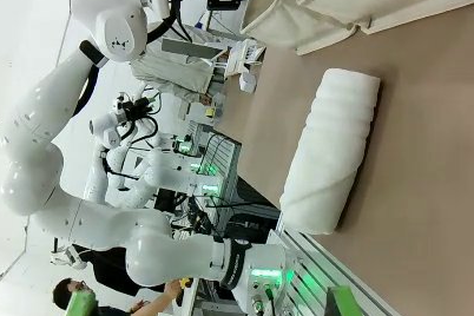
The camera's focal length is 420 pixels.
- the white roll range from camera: 0.509 m.
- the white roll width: 0.085 m.
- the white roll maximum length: 0.213 m.
